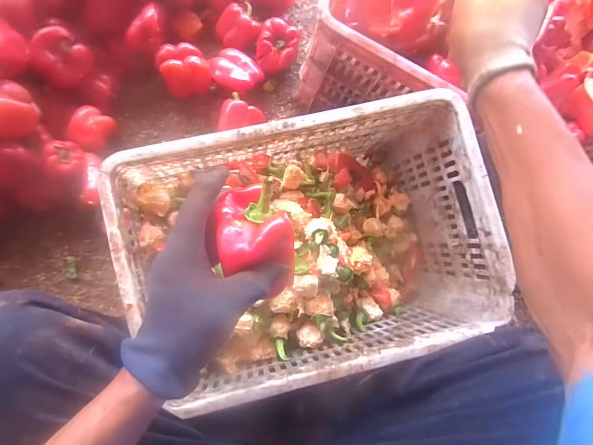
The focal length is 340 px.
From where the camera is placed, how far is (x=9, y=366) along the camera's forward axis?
271 millimetres

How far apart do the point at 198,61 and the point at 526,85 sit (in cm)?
54.0

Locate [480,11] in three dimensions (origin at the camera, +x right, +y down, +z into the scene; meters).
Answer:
(0.169, -0.197, 0.338)

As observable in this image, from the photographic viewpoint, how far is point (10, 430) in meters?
0.28

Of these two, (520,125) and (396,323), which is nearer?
(520,125)

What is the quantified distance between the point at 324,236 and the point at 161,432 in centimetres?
32.2

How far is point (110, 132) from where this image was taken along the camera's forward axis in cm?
67.0

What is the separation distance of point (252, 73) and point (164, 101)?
0.20 m

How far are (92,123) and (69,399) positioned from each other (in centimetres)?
51.5

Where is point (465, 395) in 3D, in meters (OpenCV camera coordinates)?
(0.190, 0.196, 0.412)

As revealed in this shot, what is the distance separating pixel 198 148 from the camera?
44.7 centimetres

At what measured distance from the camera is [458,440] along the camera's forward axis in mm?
395

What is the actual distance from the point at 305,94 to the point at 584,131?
441 millimetres

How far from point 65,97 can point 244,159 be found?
1.456ft

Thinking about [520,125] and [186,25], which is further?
[186,25]

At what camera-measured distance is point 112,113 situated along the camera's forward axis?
2.211 ft

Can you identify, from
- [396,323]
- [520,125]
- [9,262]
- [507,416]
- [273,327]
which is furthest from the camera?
[9,262]

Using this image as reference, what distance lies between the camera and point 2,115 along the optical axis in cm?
52.6

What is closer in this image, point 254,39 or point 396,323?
point 396,323

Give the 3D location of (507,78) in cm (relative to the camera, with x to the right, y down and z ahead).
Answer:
(18.0, -12.4, 31.6)

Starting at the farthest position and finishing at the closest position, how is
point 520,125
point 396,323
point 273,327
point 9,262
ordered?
1. point 9,262
2. point 396,323
3. point 273,327
4. point 520,125

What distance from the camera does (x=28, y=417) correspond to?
28.4 cm

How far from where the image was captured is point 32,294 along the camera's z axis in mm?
320
